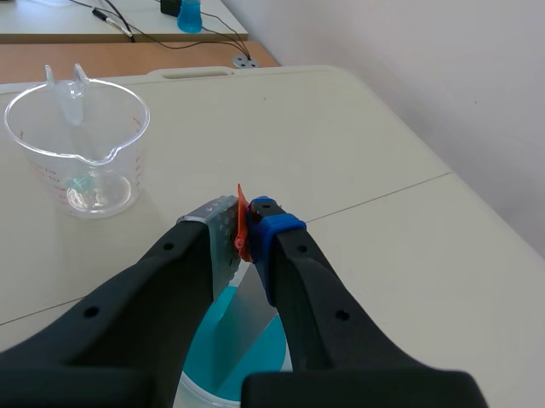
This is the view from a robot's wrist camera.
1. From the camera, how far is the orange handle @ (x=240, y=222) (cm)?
Roughly 12.5 centimetres from the viewpoint.
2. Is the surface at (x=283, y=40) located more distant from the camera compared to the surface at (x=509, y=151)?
yes
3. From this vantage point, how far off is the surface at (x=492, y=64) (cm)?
The depth is 51.0 centimetres.
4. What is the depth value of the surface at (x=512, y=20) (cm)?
Looks like 47.5 centimetres.
